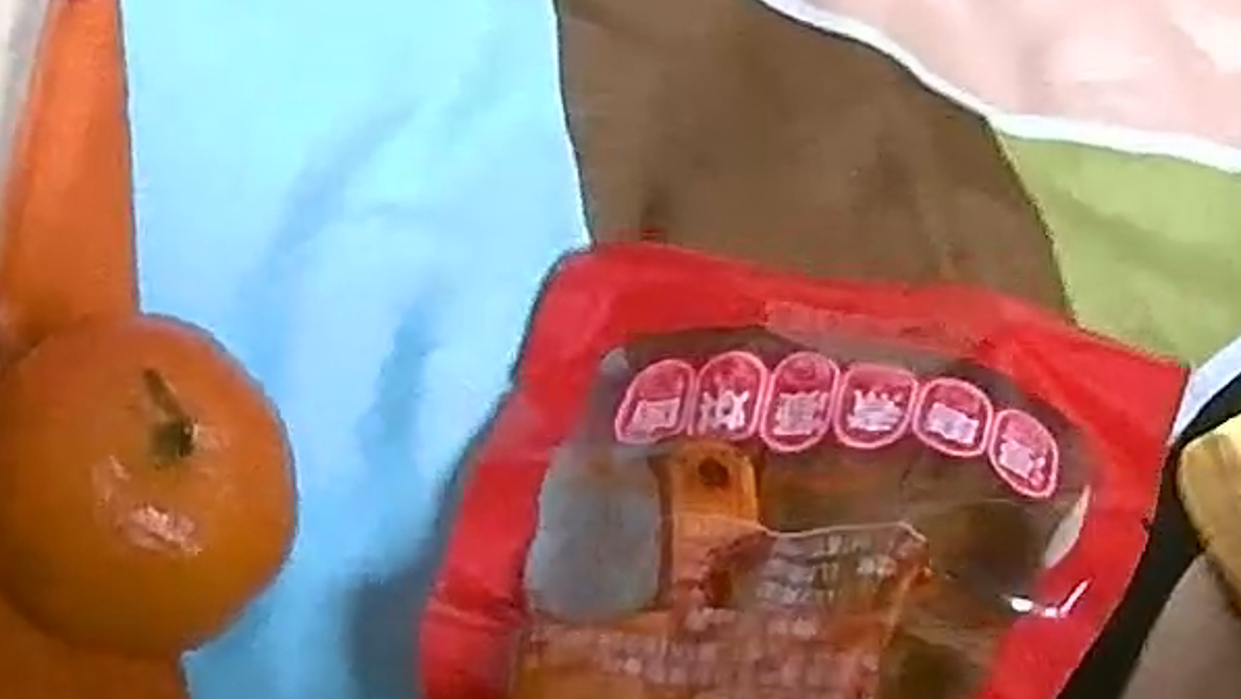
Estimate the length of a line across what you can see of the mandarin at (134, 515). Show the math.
Physical size ≈ 3.6 cm
Endpoints: (134, 315), (134, 656)
Size in pixels = 656 - 315 = 341 px
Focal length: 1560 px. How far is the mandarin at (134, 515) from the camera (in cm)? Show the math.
Distance from the camera = focal length × physical size / size in pixels = 1560 × 3.6 / 341 = 16.5 cm
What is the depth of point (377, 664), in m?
0.173
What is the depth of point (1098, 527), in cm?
15.5
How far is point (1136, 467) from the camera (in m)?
0.161
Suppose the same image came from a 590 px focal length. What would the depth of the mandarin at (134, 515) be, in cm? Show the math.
Distance from the camera = focal length × physical size / size in pixels = 590 × 3.6 / 341 = 6.2 cm
